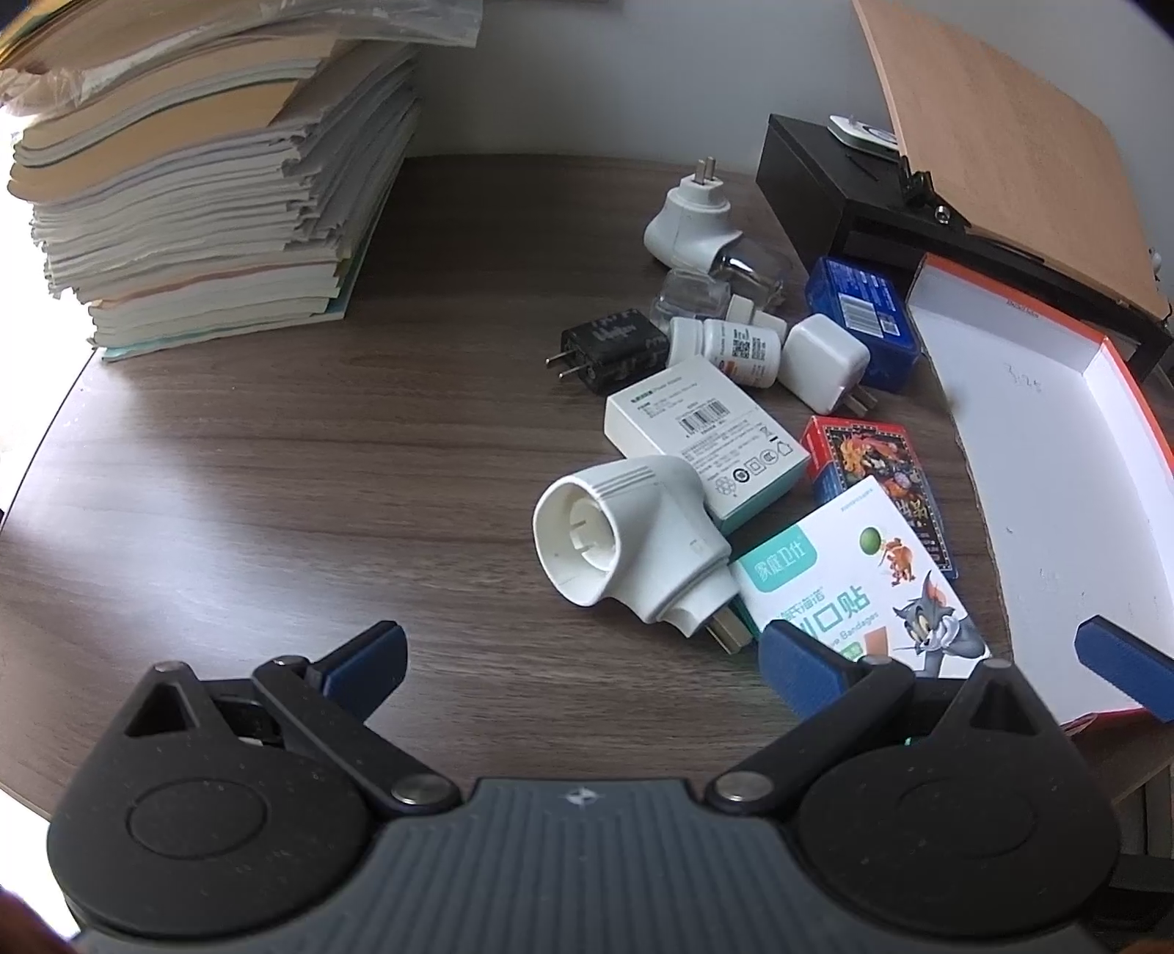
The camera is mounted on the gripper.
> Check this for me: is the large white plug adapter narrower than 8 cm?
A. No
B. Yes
B
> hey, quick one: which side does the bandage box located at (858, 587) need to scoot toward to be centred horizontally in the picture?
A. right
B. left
B
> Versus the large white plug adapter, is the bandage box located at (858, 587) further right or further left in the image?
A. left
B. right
B
